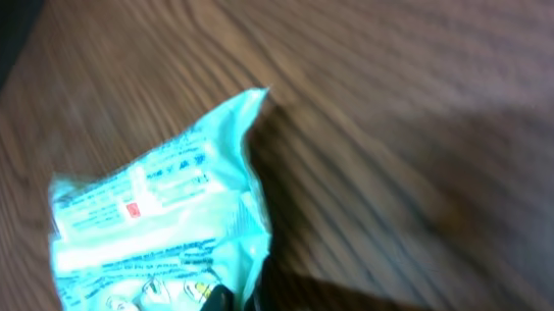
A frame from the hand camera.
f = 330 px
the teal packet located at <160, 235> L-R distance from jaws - Left: 2.7 cm
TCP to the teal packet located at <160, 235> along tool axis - 2.0 cm
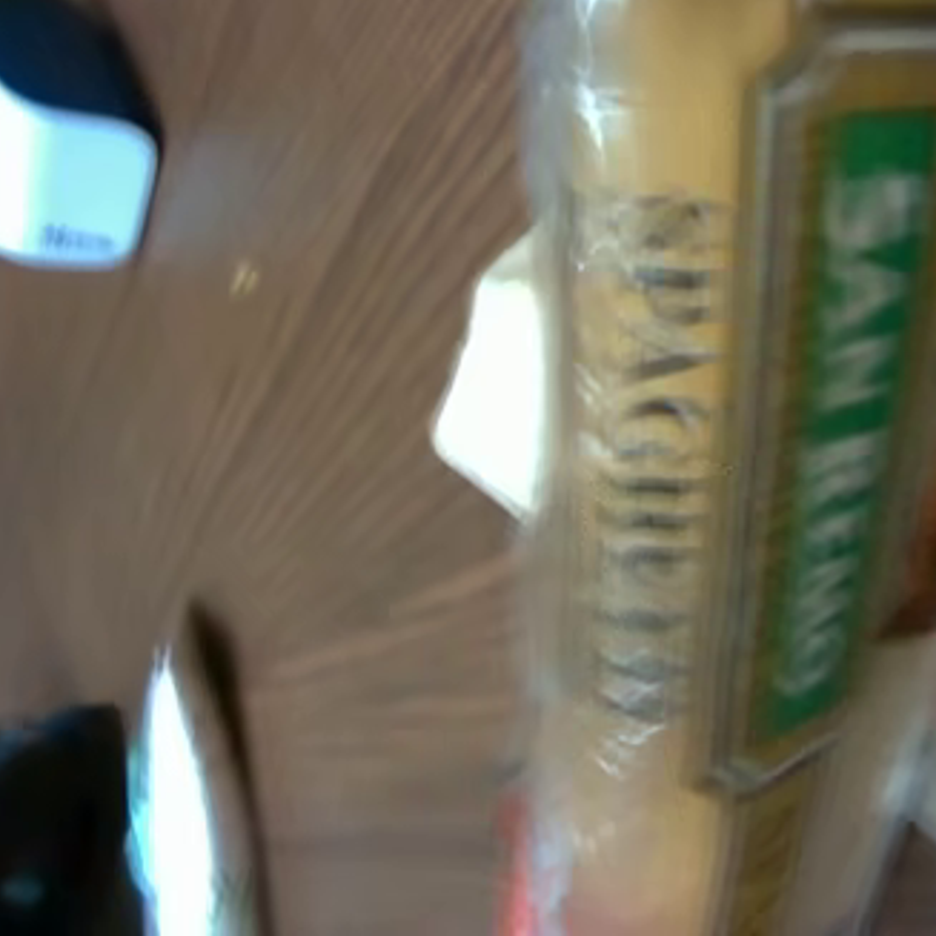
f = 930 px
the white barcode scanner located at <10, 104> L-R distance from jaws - Left: 22.5 cm
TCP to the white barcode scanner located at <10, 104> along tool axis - 31.5 cm
